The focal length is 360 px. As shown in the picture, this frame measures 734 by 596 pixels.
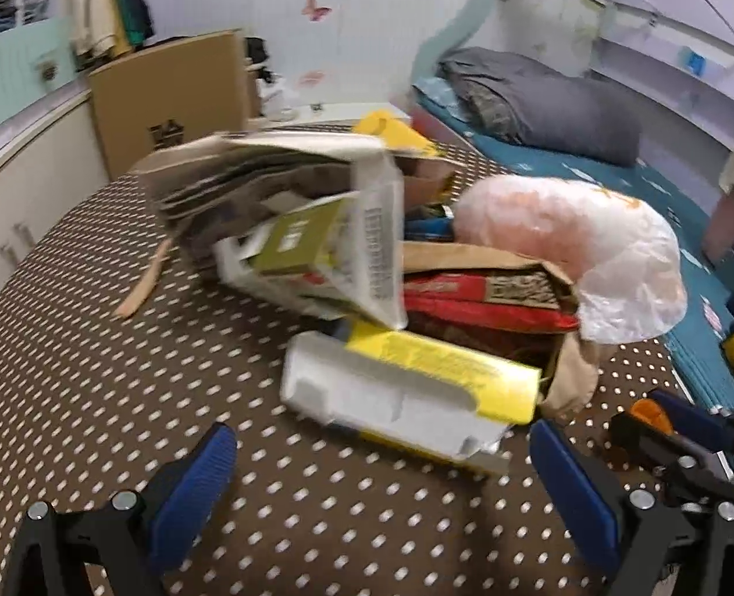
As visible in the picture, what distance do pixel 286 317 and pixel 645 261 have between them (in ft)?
0.60

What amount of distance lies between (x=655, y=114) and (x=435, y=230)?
6.859 ft

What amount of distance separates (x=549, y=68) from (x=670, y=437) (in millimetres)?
1961

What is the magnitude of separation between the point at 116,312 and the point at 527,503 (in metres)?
0.25

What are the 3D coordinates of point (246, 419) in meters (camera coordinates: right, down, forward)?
(-0.055, 0.055, 0.150)

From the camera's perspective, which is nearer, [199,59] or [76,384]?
[76,384]

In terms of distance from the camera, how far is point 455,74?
1305 mm

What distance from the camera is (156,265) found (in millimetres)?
219

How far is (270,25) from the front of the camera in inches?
46.28

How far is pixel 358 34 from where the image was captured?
1.30m

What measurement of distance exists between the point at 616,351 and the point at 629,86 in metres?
2.13

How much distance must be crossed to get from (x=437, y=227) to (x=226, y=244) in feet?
0.34

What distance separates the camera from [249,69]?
42.87 inches

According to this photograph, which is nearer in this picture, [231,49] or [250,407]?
[250,407]

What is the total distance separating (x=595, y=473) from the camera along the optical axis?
2.76 inches

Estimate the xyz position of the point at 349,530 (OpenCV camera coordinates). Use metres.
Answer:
(-0.008, 0.090, 0.118)

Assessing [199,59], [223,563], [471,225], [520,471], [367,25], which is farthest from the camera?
[367,25]

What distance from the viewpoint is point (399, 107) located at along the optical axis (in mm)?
1621

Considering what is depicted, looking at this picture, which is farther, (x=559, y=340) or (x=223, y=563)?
(x=559, y=340)

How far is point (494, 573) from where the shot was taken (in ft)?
0.34

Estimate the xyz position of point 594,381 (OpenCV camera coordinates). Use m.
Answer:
(0.103, 0.037, 0.136)

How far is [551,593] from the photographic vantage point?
0.09 m

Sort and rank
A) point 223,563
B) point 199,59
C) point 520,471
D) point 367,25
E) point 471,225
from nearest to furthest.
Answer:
point 223,563 → point 520,471 → point 471,225 → point 199,59 → point 367,25
